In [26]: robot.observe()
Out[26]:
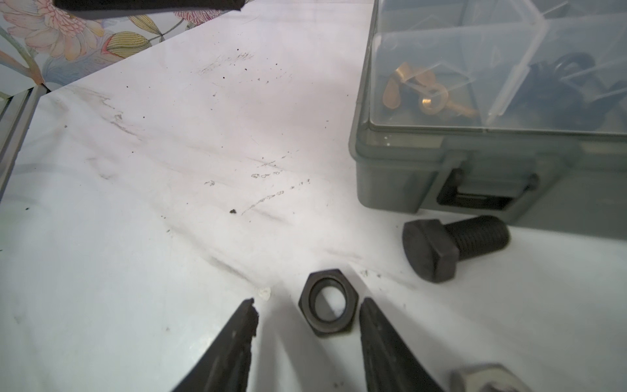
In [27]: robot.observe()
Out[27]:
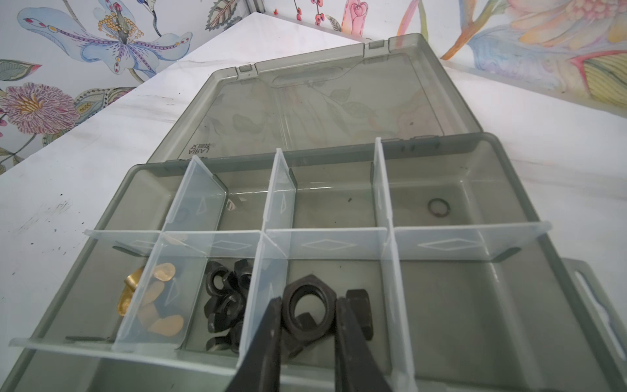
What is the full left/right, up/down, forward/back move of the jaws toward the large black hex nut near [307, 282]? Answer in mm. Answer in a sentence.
Relative to the jaws and in their own frame, the large black hex nut near [307, 282] is 2 millimeters right, 8 millimeters up and 7 millimeters forward.
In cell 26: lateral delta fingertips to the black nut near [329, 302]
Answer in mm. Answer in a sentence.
Seen from the wrist camera, the black nut near [329, 302] is offset from the fingertips by 12 millimeters right.
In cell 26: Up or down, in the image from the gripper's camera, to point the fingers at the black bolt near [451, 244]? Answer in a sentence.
In the gripper's camera frame, the direction toward the black bolt near [451, 244] is up.
